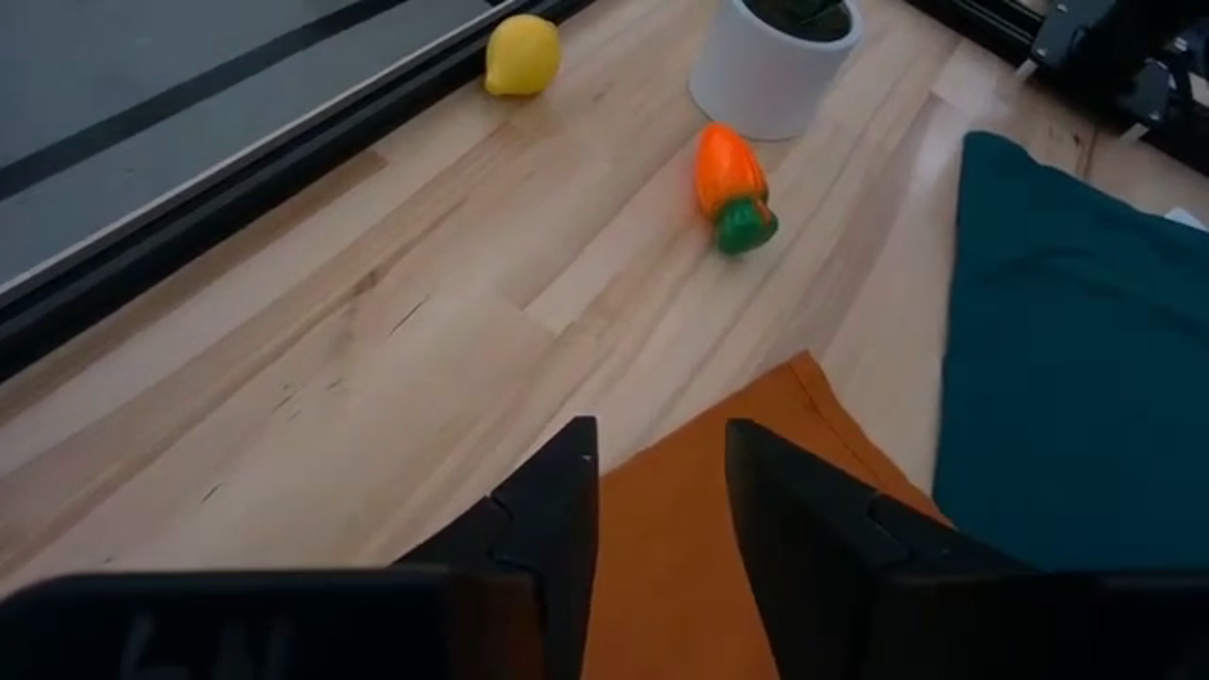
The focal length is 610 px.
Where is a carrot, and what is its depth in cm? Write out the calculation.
Pixel: (732, 186)
Edge pixels: (699, 197), (762, 176)
Apparent size = sqrt((762 - 699)^2 + (197 - 176)^2) = 66 px
True size: about 3.8 cm
Depth = focal length * true size / apparent size = 610 * 3.8 / 66 = 35.1 cm
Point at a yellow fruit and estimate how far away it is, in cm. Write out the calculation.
Pixel: (522, 46)
Edge pixels: (486, 55), (560, 55)
Apparent size = 560 - 486 = 74 px
True size: about 4.5 cm
Depth = focal length * true size / apparent size = 610 * 4.5 / 74 = 37.1 cm
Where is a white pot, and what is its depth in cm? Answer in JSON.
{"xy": [766, 72], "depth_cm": 38.3}
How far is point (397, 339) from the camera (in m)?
0.292
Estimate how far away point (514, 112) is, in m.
0.385
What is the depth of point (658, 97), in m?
0.425
